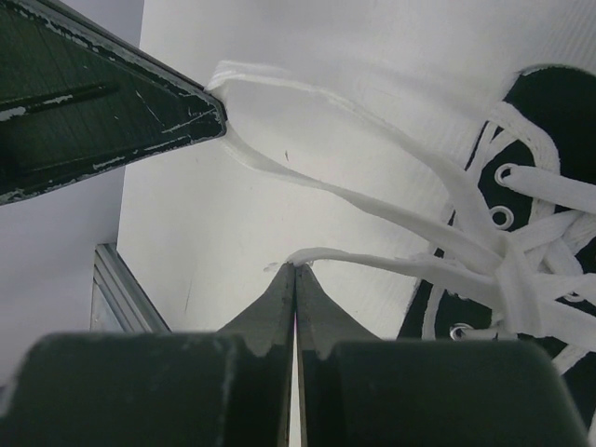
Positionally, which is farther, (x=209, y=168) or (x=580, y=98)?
(x=209, y=168)

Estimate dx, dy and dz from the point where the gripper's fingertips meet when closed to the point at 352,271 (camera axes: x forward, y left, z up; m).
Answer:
(0.088, -0.036, -0.011)

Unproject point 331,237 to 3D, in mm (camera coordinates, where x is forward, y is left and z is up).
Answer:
(247, -22, -6)

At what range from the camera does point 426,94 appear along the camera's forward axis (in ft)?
0.630

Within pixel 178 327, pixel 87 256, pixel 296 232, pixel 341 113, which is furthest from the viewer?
pixel 87 256

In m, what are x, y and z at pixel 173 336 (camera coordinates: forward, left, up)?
(0.034, 0.012, -0.010)

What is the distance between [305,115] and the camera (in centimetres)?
25.3

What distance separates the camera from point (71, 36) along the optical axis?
10.4cm

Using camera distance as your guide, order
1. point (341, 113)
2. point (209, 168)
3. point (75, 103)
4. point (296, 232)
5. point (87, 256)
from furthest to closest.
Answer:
1. point (87, 256)
2. point (209, 168)
3. point (296, 232)
4. point (341, 113)
5. point (75, 103)

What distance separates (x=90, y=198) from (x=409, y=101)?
21.44 inches

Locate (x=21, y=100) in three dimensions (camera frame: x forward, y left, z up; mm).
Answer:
(108, 83, 38)

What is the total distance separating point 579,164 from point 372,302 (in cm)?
13.8

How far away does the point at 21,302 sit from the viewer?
1.911ft

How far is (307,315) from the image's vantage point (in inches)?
3.52

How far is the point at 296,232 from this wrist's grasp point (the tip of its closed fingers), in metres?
0.122

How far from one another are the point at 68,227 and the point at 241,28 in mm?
456

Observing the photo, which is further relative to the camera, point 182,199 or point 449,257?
point 182,199

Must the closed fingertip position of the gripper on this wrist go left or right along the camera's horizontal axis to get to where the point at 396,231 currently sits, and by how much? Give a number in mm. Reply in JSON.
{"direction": "right", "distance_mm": 58}

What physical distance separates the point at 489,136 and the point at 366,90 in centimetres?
10.1

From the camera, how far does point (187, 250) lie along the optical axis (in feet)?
1.282

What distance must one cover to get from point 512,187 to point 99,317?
0.670 metres

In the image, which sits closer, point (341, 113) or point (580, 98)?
point (580, 98)

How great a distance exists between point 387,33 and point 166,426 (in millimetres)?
224

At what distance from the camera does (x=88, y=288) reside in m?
0.656

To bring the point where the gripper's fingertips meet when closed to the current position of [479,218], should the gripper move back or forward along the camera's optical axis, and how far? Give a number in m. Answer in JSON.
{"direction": "back", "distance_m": 0.021}

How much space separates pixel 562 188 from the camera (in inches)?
4.48

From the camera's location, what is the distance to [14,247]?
21.00 inches
